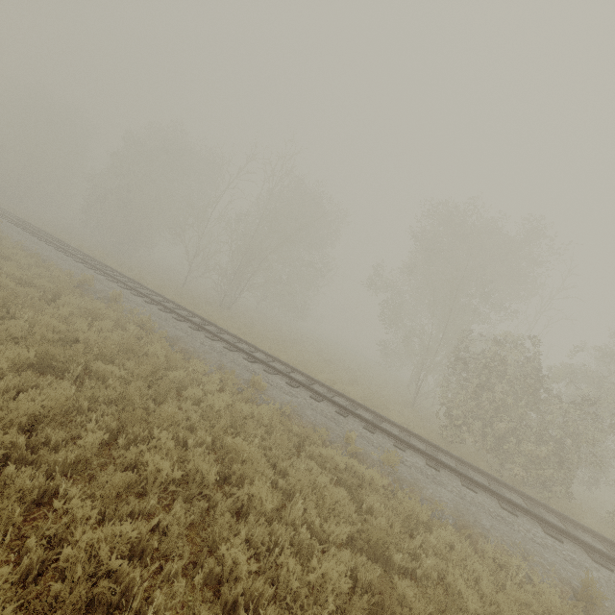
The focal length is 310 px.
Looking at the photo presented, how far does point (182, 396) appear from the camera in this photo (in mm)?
8055

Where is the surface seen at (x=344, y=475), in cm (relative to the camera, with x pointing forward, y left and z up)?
(716, -86, -390)

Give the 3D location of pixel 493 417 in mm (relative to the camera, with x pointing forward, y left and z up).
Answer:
(12500, -7559, -4473)

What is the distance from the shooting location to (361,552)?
5137 millimetres

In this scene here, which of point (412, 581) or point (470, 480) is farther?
point (470, 480)

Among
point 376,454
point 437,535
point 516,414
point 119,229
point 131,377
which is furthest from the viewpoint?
point 119,229

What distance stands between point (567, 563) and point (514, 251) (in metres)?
20.5

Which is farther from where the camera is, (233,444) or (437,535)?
(437,535)

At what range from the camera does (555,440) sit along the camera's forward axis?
12.0 metres

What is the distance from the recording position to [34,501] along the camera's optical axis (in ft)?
11.7

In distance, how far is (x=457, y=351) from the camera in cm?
1557

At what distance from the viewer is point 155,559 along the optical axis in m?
3.65

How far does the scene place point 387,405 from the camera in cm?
1591

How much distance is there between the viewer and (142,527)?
3510 mm

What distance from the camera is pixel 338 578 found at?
3854mm

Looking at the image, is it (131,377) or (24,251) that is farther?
(24,251)

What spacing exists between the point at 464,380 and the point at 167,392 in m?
13.3

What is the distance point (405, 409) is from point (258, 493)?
1309 centimetres

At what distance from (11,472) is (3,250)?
12992 mm

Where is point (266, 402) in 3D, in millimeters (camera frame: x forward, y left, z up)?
(9156, 1216, -2818)

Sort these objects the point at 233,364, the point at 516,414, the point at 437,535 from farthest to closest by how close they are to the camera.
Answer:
the point at 516,414, the point at 233,364, the point at 437,535

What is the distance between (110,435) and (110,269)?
15849mm
